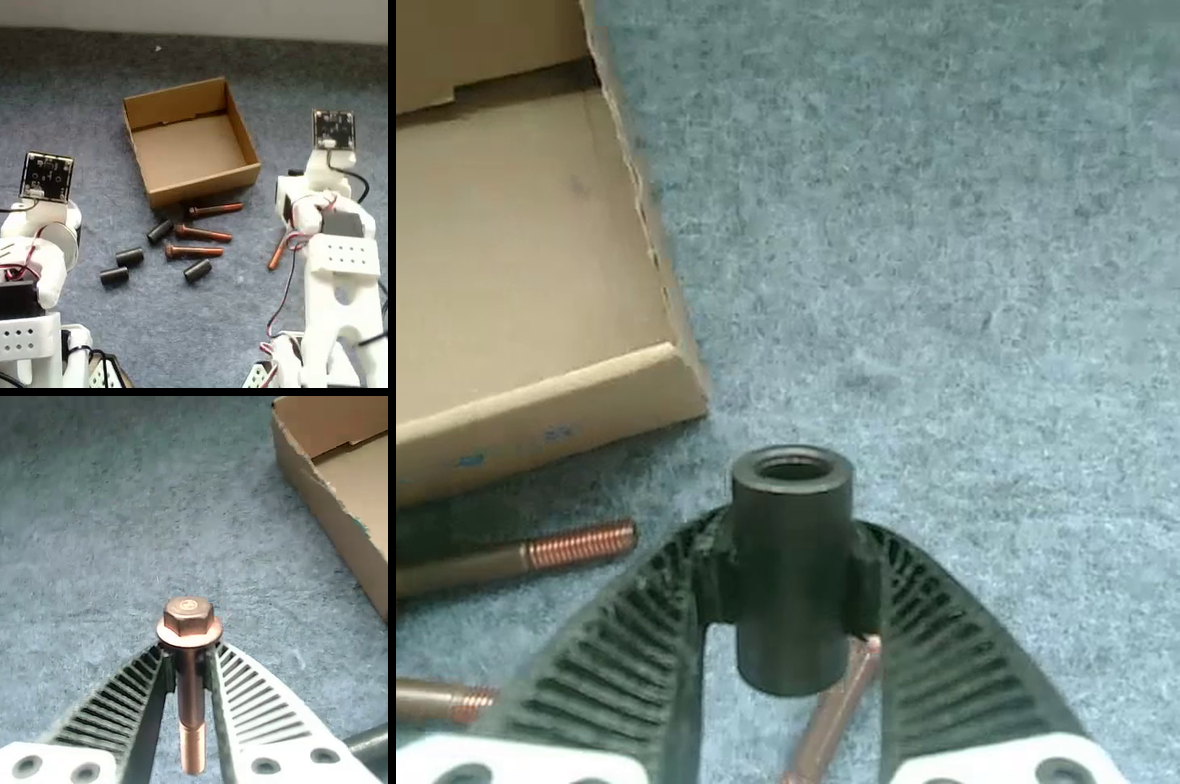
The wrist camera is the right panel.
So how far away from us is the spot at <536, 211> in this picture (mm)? ~245 millimeters
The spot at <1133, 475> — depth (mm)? ~213 millimeters
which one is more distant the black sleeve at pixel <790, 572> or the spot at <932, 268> The spot at <932, 268>
